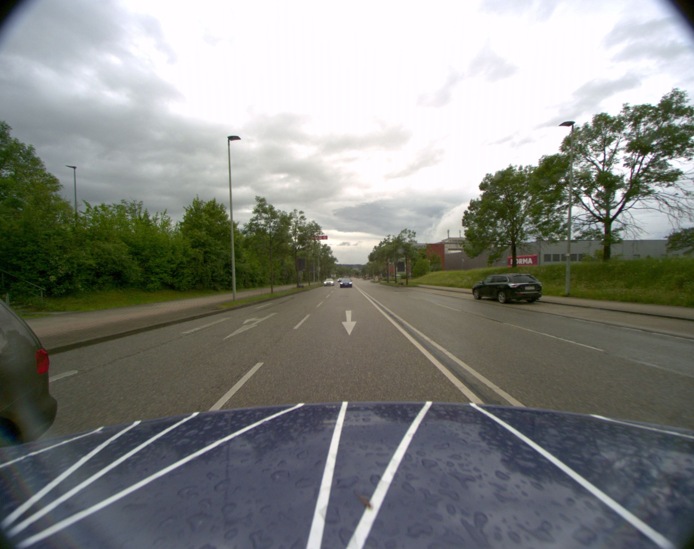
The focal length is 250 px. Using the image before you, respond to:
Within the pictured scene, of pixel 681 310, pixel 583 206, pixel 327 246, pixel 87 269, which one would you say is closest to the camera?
pixel 681 310

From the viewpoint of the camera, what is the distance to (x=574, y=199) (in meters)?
18.5

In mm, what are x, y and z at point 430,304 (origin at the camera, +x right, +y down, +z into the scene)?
(4738, 1719, 14120)

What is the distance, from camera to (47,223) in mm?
12011

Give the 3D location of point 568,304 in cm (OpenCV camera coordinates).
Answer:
(1107, 153, 1246)

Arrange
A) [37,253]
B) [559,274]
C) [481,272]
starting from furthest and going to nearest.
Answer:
[481,272], [559,274], [37,253]

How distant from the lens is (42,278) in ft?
39.1

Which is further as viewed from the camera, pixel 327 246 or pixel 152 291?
pixel 327 246

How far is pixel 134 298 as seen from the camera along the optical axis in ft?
53.1

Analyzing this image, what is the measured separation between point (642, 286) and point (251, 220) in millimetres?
24902

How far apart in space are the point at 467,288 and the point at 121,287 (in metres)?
30.8

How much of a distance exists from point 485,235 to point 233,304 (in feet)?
83.2

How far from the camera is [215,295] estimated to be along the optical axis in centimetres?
2148

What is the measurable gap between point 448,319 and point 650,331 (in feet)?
18.1

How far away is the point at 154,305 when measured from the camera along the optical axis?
1410 cm

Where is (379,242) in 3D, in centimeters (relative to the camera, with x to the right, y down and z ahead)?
(750, -724, 5750)

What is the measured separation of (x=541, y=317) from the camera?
1000cm

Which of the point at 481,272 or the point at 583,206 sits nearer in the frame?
the point at 583,206

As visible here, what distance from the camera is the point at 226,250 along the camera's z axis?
28.9 m

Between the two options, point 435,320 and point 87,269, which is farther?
point 87,269

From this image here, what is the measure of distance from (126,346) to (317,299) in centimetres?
1255

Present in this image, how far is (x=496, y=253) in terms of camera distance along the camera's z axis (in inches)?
1071

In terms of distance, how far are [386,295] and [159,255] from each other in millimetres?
17794
